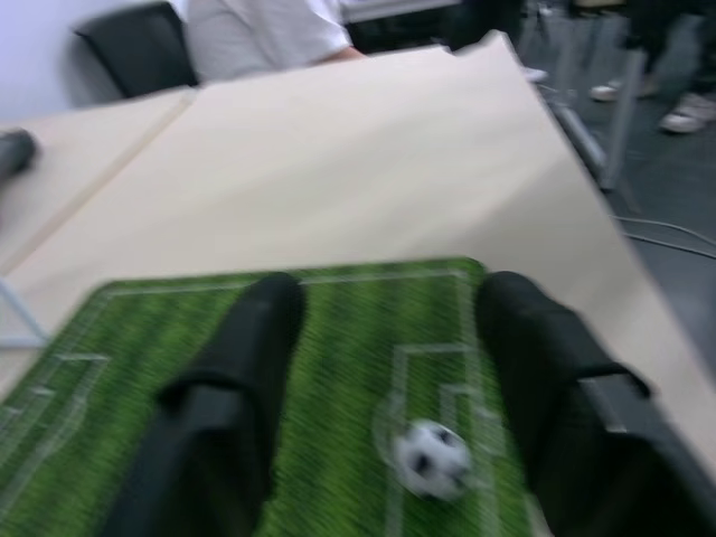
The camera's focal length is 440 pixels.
The soccer ball at pixel (434, 457) has a depth from the camera of 13.7 cm.
The spot at (238, 320) has a depth from the camera of 8.5 cm.
The spot at (324, 327) has a depth from the camera of 22.7 cm.
The spot at (216, 342) has a depth from the camera of 8.3 cm.
